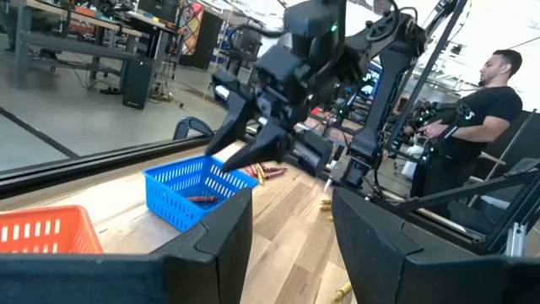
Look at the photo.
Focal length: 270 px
Relative to the camera, is the surface at (64, 100) farther off than the surface at (272, 256)?
(A) No
(B) Yes
B
Relative to the camera, is the surface at (47, 92) farther off than the surface at (72, 86)?
(A) Yes
(B) No
B
Relative to the camera, is the surface at (51, 105) farther off than the surface at (453, 230)?
(A) No
(B) Yes
B
From where this photo was taken, how far away is the surface at (294, 32)?
(A) 31cm
(B) 20cm
(C) 48cm
A
How far is the surface at (51, 105) located from the surface at (47, 92)?
(A) 40cm
(B) 19cm
A
Report the point-to-point distance between the surface at (64, 100) and the surface at (453, 230).
(A) 586cm
(B) 1000cm
(C) 344cm
C
